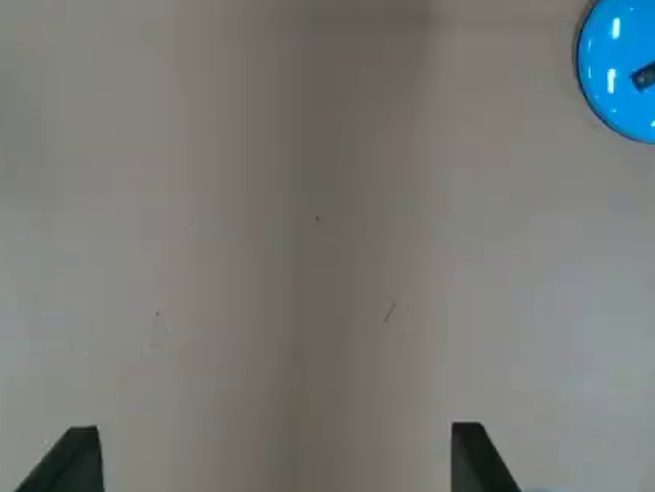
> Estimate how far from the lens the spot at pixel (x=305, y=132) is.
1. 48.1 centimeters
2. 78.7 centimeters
1
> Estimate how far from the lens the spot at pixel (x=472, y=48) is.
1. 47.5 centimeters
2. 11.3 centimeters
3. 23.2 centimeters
1
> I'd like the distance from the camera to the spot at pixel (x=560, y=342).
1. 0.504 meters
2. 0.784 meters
1
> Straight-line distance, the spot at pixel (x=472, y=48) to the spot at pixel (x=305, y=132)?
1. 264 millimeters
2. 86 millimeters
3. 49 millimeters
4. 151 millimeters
4
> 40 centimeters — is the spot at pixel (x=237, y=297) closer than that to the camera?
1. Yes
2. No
2
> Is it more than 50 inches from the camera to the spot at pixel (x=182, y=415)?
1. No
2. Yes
1
